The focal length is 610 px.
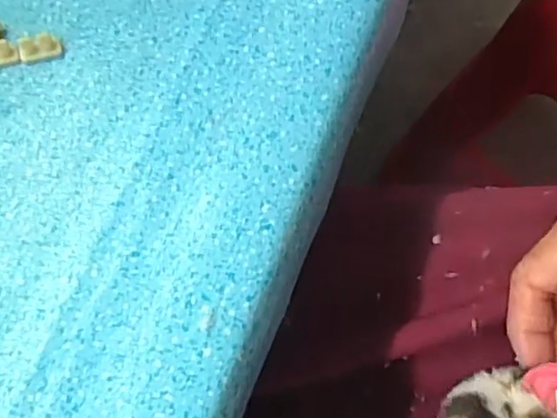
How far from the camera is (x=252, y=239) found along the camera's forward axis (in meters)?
0.232

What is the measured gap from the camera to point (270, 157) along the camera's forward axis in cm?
24.4

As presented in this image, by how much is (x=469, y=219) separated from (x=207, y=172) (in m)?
0.192

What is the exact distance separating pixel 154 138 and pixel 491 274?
221mm

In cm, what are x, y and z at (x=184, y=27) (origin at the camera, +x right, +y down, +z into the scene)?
(-4.1, -7.9, 26.4)

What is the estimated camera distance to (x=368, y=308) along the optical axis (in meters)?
0.362

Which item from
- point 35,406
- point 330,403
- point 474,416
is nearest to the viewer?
point 35,406

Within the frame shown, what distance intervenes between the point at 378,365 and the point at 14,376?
0.678 ft

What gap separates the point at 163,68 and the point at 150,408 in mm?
137

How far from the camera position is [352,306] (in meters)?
0.363

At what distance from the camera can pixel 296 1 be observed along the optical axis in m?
0.270

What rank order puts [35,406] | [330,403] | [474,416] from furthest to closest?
1. [330,403]
2. [474,416]
3. [35,406]

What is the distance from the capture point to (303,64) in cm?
25.8

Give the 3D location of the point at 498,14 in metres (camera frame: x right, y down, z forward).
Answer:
(0.437, -0.386, 1.228)

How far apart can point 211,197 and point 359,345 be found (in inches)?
6.39

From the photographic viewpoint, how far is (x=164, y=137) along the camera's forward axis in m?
0.246

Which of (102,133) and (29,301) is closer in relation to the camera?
(29,301)

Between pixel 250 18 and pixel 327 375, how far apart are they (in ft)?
0.662

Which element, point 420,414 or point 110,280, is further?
point 420,414

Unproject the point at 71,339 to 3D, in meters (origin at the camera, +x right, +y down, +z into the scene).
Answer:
(-0.075, 0.047, 0.218)

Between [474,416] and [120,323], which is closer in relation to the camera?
[120,323]

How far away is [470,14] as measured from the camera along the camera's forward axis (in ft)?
3.998

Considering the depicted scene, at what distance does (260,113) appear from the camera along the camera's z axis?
0.821 feet
